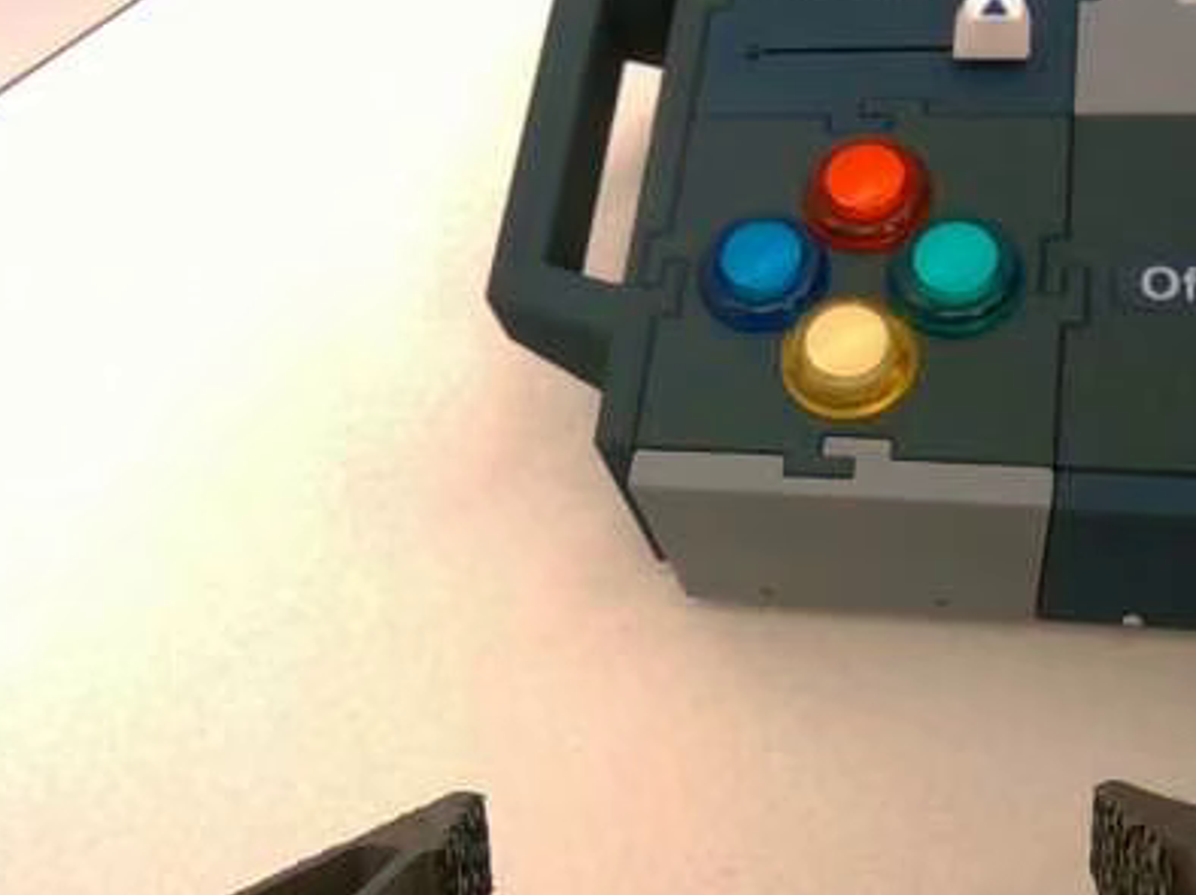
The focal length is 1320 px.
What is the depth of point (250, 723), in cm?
41.1
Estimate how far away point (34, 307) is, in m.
0.487
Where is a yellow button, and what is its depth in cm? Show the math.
Pixel: (848, 350)
Opposite edges: (784, 359), (918, 359)
Size in pixels = 918 - 784 = 134 px
Actual size ≈ 3.2 cm
Depth = focal length · actual size / size in pixels = 1320 · 3.2 / 134 = 31.5 cm
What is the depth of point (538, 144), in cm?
35.9
